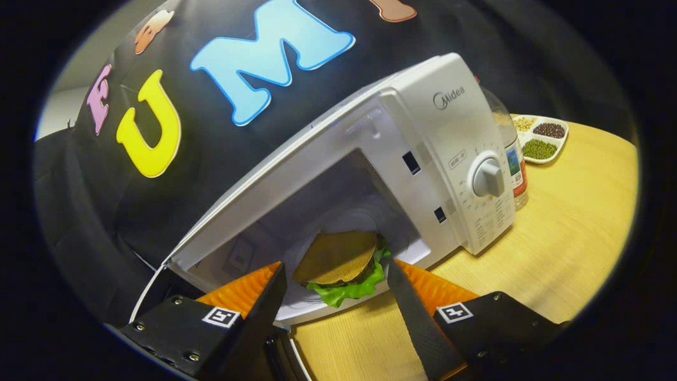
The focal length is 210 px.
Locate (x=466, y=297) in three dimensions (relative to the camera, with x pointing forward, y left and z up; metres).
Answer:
(0.082, -0.069, -0.067)

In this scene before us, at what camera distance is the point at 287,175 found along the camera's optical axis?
14.8 cm

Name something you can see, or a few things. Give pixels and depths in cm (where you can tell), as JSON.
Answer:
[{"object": "bottle", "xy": [516, 163]}, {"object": "hamburger", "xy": [341, 260], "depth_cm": 24.7}, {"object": "wooden table", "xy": [572, 232]}, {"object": "white microwave", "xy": [433, 137], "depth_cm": 12.6}]

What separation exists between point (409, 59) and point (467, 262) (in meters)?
0.500

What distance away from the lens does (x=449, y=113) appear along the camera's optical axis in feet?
0.376

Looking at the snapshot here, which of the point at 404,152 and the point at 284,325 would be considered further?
the point at 284,325

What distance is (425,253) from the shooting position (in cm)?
21.7

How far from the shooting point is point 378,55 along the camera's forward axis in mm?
381

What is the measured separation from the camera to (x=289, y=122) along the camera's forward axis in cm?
44.0

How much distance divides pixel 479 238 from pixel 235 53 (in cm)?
61.6

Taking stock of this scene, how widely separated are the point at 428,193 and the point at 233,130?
0.457 metres

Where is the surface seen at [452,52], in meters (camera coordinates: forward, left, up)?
(0.374, -0.311, 0.425)

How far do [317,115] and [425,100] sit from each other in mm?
366

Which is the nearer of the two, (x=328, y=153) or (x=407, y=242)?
(x=328, y=153)

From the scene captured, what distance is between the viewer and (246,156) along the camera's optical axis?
46.4 cm

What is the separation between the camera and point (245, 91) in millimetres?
399

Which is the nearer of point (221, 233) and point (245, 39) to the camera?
point (221, 233)

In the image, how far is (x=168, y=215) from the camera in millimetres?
490
